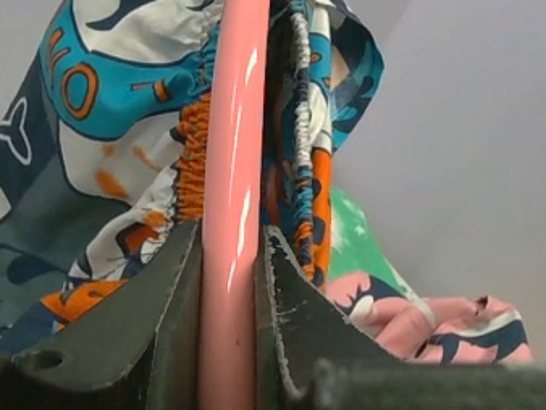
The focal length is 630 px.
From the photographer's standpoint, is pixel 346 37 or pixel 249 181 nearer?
pixel 249 181

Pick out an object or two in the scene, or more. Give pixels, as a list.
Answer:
- hanger (228,136)

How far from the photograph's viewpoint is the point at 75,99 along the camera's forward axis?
0.724ft

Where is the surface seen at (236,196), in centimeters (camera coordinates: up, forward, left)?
(0.2, 12.5, 0.7)

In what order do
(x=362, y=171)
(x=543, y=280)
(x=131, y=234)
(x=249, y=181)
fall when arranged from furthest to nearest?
(x=362, y=171) > (x=543, y=280) > (x=131, y=234) > (x=249, y=181)

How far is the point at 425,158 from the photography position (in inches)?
37.01

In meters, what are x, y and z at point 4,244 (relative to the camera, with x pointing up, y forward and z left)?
(-0.016, 0.254, 0.108)

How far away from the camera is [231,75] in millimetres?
138

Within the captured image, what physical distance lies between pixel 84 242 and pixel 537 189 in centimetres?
71.0

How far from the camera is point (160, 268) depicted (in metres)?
0.114

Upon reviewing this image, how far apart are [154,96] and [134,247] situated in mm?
51

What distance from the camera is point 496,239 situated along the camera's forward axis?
2.828 ft

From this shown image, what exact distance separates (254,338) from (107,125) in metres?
0.125

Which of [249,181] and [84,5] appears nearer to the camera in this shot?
[249,181]

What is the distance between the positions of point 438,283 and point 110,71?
786mm

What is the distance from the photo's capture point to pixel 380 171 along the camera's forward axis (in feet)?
3.281

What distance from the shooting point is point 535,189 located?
0.822 metres

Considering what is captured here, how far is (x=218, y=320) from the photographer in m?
0.115
